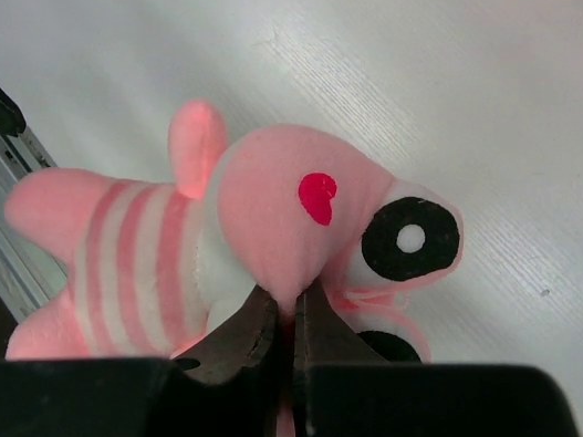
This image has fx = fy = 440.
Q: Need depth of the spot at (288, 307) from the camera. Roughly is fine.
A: ~0.11 metres.
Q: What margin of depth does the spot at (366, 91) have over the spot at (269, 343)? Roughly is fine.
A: ~0.25 metres.
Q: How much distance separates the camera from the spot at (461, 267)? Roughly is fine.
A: ~0.31 metres.
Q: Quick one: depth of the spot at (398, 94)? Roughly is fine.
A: ~0.32 metres.
